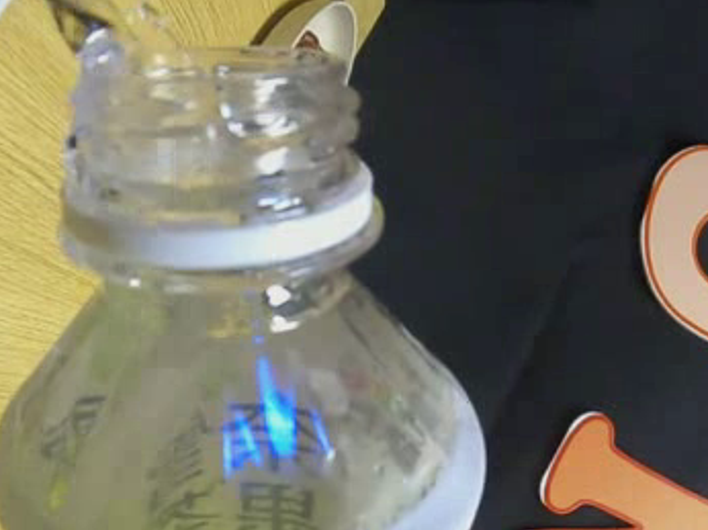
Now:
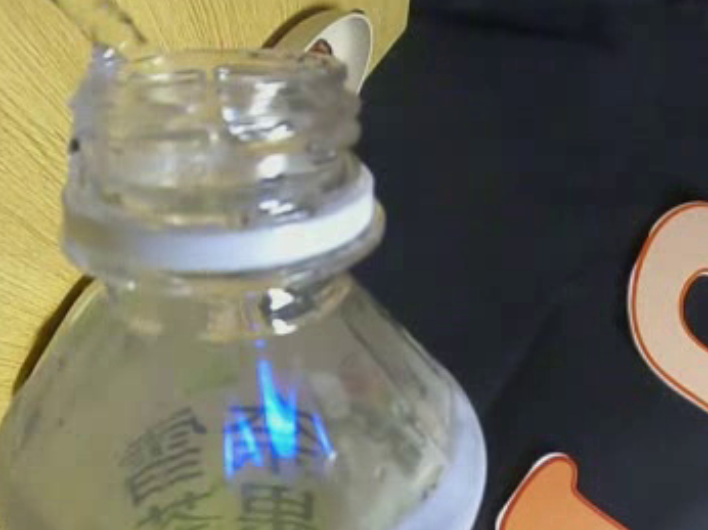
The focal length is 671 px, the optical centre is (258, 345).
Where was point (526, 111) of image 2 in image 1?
[514, 75]
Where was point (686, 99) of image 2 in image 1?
[669, 45]
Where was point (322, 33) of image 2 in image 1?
[307, 26]
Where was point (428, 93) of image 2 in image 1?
[415, 67]
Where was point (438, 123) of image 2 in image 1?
[428, 97]
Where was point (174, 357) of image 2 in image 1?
moved
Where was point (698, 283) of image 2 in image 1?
out of view
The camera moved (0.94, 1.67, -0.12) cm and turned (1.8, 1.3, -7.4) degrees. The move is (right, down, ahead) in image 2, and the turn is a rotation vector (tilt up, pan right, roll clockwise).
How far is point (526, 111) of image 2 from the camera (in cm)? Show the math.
Same point in image 1: (514, 75)
Lens distortion: too large to triangulate
Depth by eye ≈ 71.7 cm
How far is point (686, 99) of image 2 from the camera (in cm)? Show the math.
Same point in image 1: (669, 45)
Lens distortion: too large to triangulate
Depth by eye ≈ 70.9 cm
